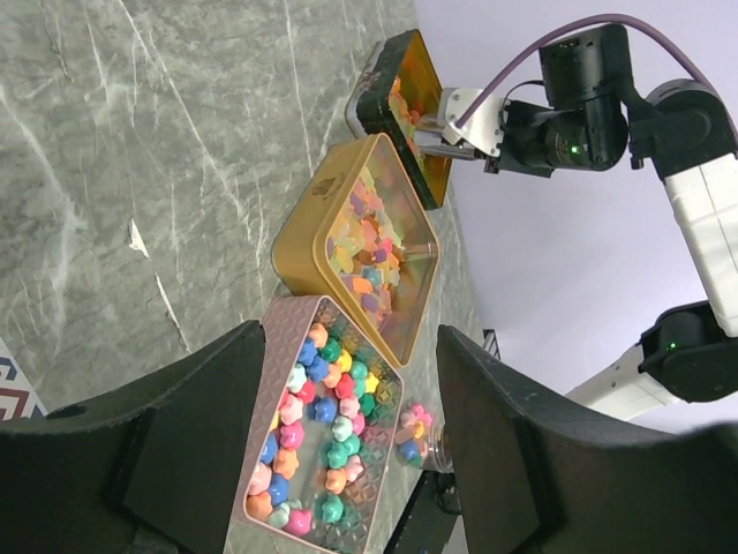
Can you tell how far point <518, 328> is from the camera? 91.7 centimetres
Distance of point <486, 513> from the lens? 9.0 centimetres
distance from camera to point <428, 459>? 56.8 centimetres
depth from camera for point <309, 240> 37.1 centimetres
